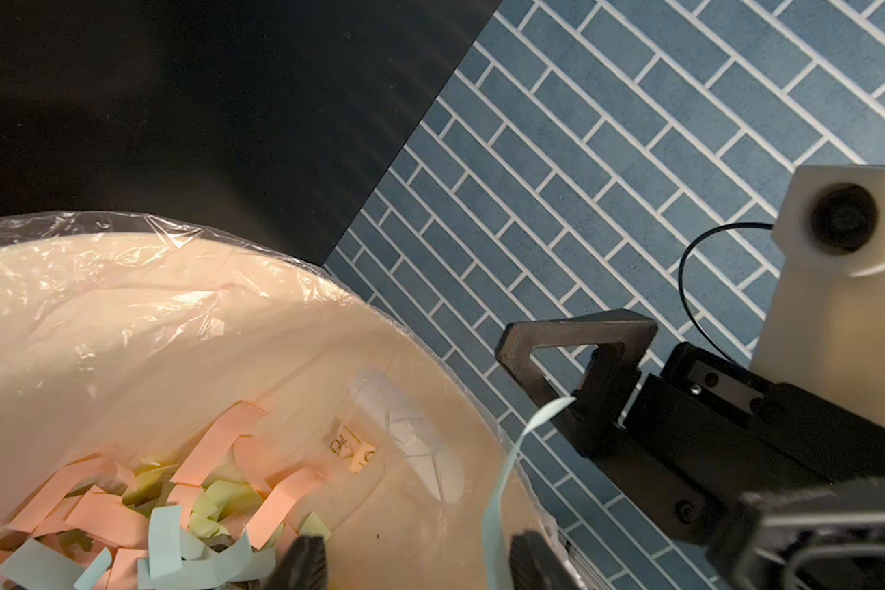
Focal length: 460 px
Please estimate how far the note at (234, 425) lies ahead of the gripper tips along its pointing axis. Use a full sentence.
Along where the gripper points, the separation between its tips and the note at (234, 425) is 13.2 centimeters.
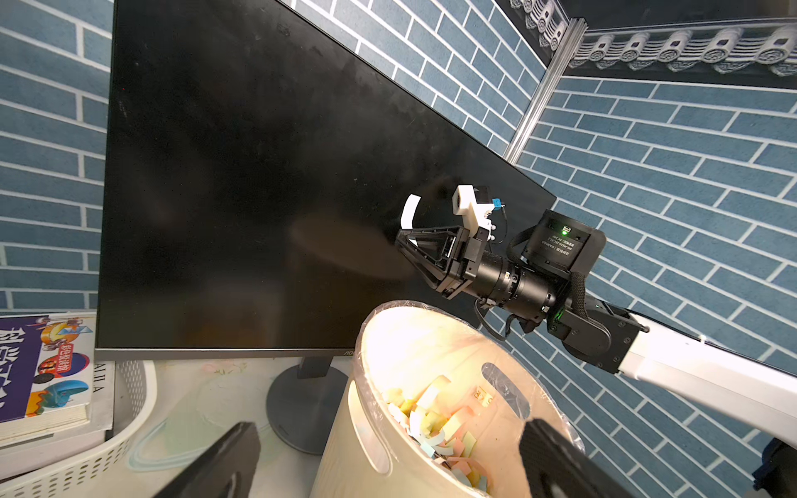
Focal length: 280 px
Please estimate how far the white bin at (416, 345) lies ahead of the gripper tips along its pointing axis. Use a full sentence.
Along where the gripper points, the separation between its tips and the white bin is 26.7 centimeters.
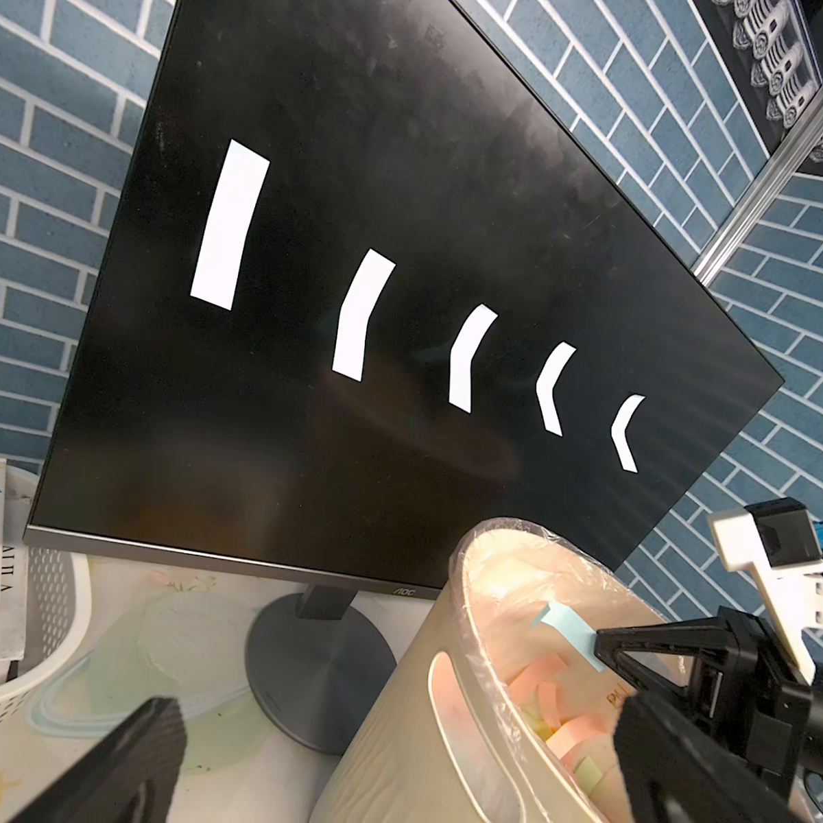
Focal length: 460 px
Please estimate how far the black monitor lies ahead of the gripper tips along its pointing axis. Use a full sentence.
Along where the gripper points, the separation between its tips and the black monitor is 24.7 centimeters.
